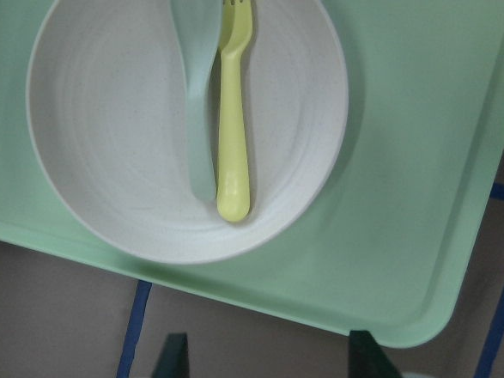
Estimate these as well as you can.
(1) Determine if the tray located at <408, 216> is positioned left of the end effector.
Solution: no
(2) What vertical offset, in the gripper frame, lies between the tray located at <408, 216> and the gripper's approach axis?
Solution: 41mm up
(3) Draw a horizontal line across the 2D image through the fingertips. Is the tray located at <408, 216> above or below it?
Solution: above
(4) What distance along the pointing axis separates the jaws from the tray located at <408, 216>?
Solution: 113mm
